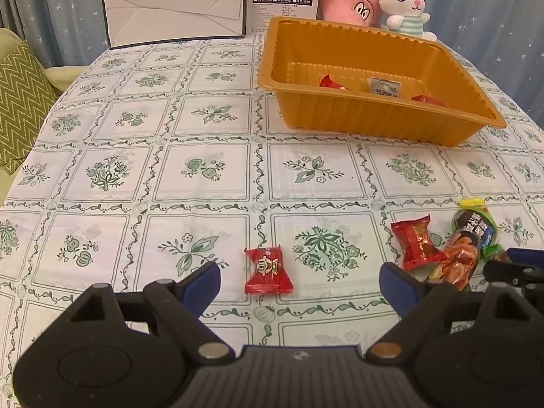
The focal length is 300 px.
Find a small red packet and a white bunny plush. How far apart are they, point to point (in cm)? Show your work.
Small red packet: at (270, 279), depth ~ 17.7 cm
White bunny plush: at (401, 1), depth ~ 43.9 cm
Offset across the image ~ 46.3 cm
Depth offset = 43.9 - 17.7 = 26.2 cm
Distance = sqrt(offset across the image**2 + depth offset**2) = sqrt(46.3**2 + 26.2**2) = 53.2 cm
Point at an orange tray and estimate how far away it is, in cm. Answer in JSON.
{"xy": [303, 51], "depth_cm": 38.9}
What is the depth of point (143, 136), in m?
0.275
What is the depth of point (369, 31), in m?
0.370
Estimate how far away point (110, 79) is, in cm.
34.6
